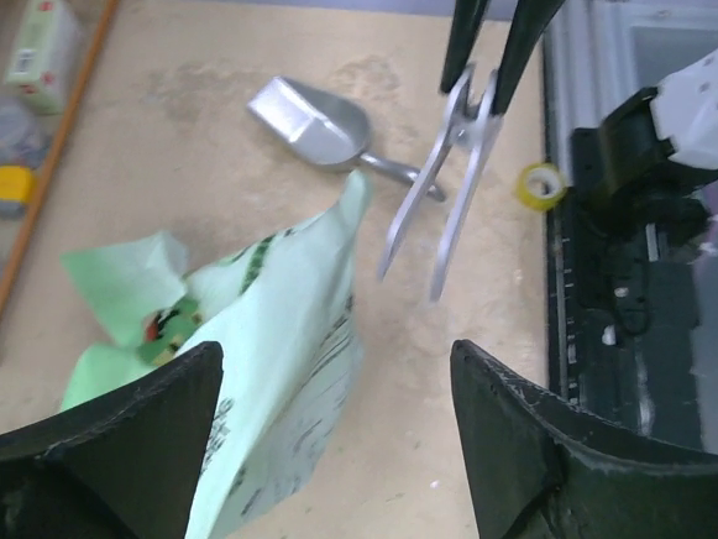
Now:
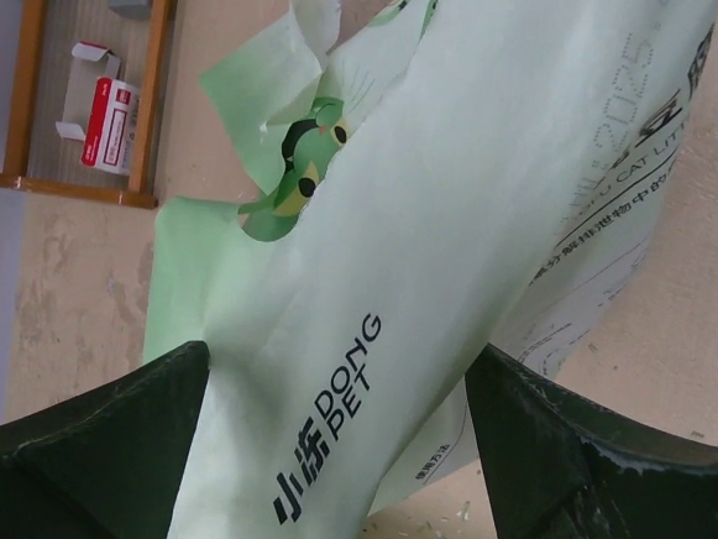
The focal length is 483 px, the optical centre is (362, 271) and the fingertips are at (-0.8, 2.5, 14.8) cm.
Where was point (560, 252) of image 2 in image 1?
[311, 375]
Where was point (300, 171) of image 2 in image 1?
[169, 338]
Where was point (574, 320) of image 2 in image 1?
[323, 418]
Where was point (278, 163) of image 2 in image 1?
[139, 331]
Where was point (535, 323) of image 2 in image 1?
[303, 416]
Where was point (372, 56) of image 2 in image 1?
[216, 281]
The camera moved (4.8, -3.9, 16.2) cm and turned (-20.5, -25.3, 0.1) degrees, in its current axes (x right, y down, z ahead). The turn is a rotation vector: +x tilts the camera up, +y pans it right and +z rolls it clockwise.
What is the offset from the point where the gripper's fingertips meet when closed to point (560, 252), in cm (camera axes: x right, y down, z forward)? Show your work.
Match in image 1: (311, 375)
Lens distortion: small
Corrected for the turn = (311, 375) rotated by (20.5, 25.3, -0.1) degrees = (533, 198)
Shift in y = 198 - 252 = -54 px
Pixels from centre = 198 - 271 = -73 px
Depth = (focal length × move down - pixels from centre × move ahead) / shift = (483 × (-3.9) - (-73) × 16.2) / (-54) = (-1883.7 - (-1182.6)) / (-54) = -701.1 / (-54) = 13.0 cm
Right of the camera = (x - centre x) × depth / focal length = (560 - 362) × 13.0 / 483 = 5.3 cm
Down from the camera = (y - centre y) × depth / focal length = (252 - 271) × 13.0 / 483 = -0.5 cm
Offset = (right, down, depth) - fingertips = (5.3, -0.5, 13.0) - (-0.8, 2.5, 14.8) = (6.1, -3.0, -1.8) cm
If I closed now, would that point be between the fingertips? no
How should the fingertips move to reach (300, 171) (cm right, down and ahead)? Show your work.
Match in image 1: (169, 338)
Lens distortion: small
Corrected for the turn = (169, 338) rotated by (20.5, 25.3, -0.1) degrees = (393, 162)
Shift in x = 393 - 300 = 93 px
Pixels from centre = 393 - 362 = 31 px
Depth = (focal length × move right - pixels from centre × move ahead) / shift = (483 × 4.8 - 31 × 16.2) / 93 = (2318.4 - 502.2) / 93 = 1816.2 / 93 = 19.5 cm
Right of the camera = (x - centre x) × depth / focal length = (300 - 362) × 19.5 / 483 = -2.5 cm
Down from the camera = (y - centre y) × depth / focal length = (171 - 271) × 19.5 / 483 = -4.0 cm
Offset = (right, down, depth) - fingertips = (-2.5, -4.0, 19.5) - (-0.8, 2.5, 14.8) = (-1.7, -6.5, 4.7) cm
If I closed now, would that point be between the fingertips? no
